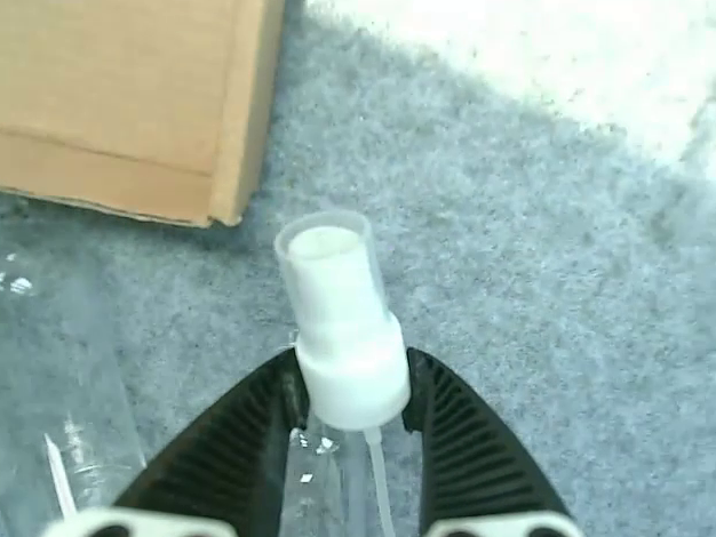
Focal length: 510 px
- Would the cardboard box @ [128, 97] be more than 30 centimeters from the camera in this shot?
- No
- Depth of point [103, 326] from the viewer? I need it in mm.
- The camera is 169 millimeters from point [103, 326].
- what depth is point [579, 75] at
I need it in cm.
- Around 14.1 centimeters.
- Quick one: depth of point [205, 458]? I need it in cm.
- I'd estimate 8.9 centimeters.
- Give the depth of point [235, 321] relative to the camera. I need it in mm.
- The camera is 168 millimeters from point [235, 321].
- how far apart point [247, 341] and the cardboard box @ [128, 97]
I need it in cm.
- Around 8.0 centimeters, point to point.
